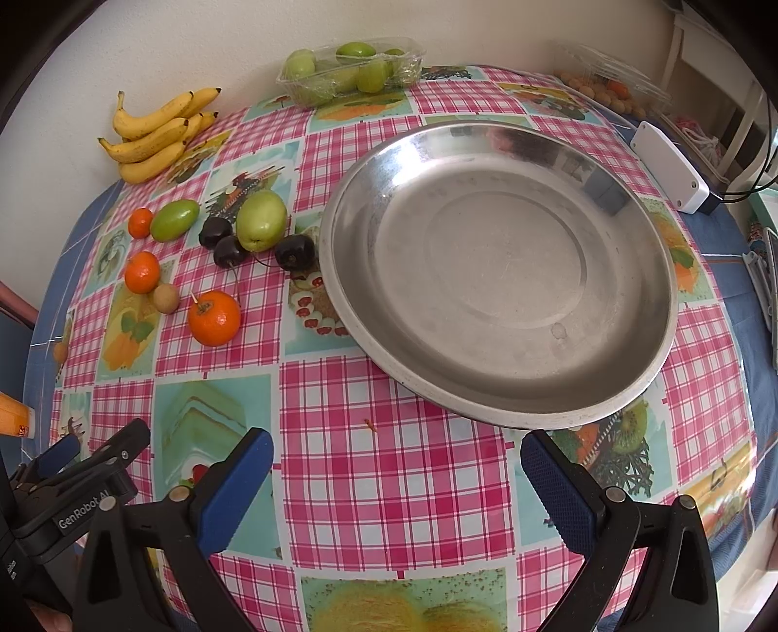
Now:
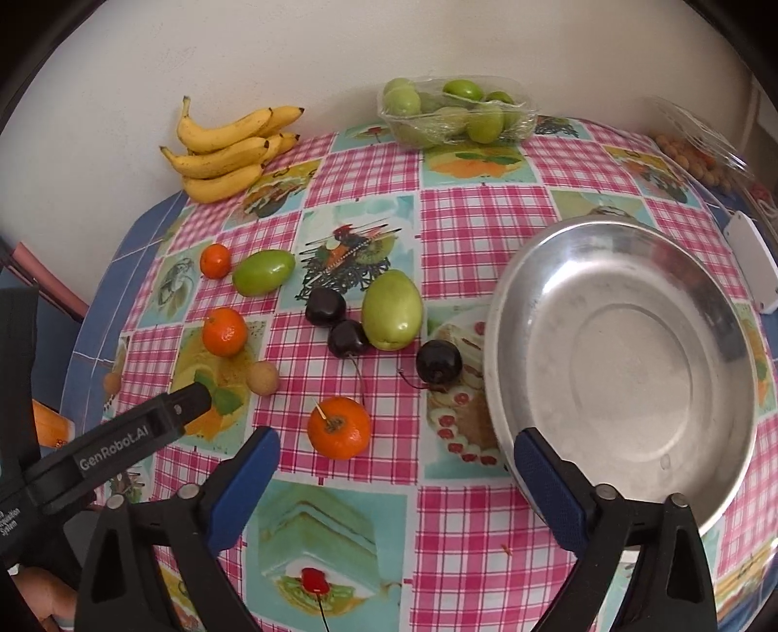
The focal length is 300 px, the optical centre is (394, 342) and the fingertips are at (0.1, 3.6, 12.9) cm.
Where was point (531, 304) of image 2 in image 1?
[382, 197]
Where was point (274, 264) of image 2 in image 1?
[183, 211]
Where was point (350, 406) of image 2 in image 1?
[221, 295]
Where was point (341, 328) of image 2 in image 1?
[223, 243]
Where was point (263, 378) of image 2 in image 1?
[165, 295]
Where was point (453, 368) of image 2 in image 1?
[304, 252]
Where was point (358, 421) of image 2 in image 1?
[225, 305]
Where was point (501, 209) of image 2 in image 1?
[373, 137]
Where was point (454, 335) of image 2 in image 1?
[316, 233]
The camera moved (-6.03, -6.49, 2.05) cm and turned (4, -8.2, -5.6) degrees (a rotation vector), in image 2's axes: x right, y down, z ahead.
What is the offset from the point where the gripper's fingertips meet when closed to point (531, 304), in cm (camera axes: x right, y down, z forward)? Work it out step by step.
Same point in image 1: (382, 197)
Lens distortion: too large to triangulate
Estimated depth ≈ 18.4 cm
Right of the camera ≈ 9.1 cm
Down from the camera ≈ -2.6 cm
From the fingertips = (right, down, depth) - fingertips = (9.1, -2.6, 18.4) - (0.1, 3.6, 12.9) = (9.0, -6.2, 5.5) cm
Is that point where the fingertips would close? no
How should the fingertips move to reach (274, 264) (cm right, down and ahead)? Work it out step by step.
Same point in image 1: (183, 211)
Lens distortion: too large to triangulate
Estimated depth ≈ 23.0 cm
Right of the camera ≈ -10.0 cm
Down from the camera ≈ -6.6 cm
From the fingertips = (right, down, depth) - fingertips = (-10.0, -6.6, 23.0) - (0.1, 3.6, 12.9) = (-10.1, -10.2, 10.1) cm
Is that point where the fingertips would close? no
